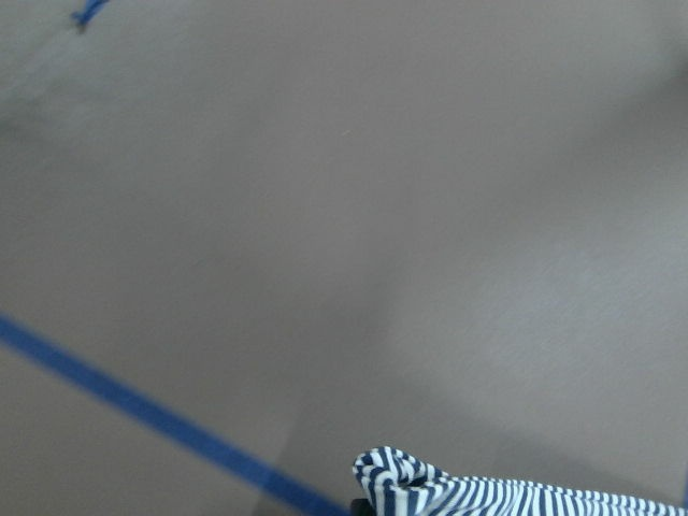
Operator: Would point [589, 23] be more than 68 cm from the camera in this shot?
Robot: Nope.
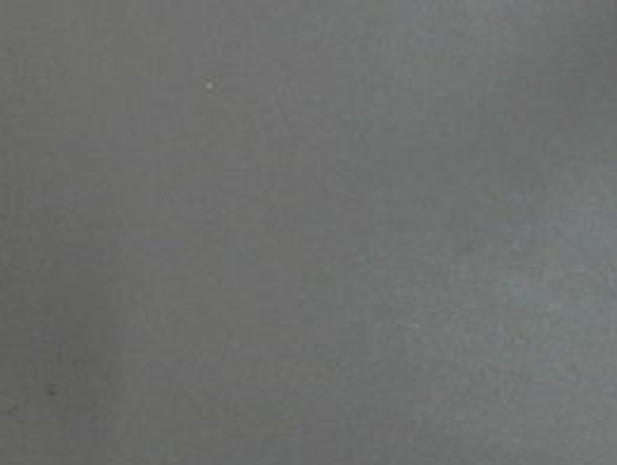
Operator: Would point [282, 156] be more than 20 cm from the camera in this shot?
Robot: Yep.
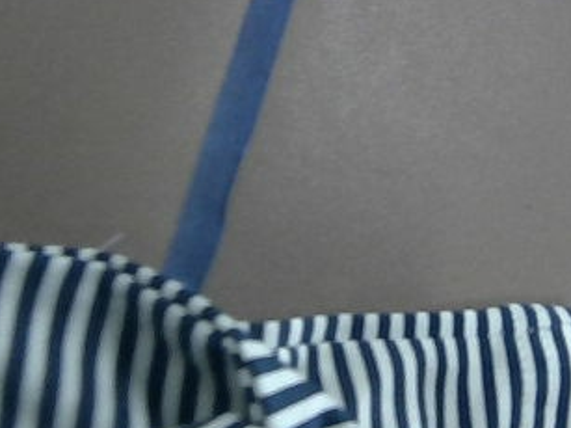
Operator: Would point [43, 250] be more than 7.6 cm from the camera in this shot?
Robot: Yep.
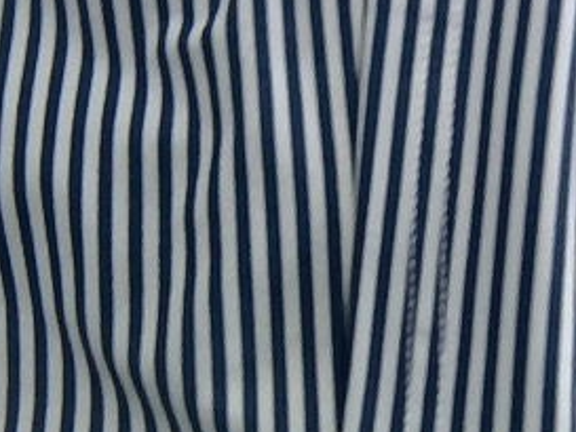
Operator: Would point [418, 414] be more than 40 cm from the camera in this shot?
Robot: Nope.
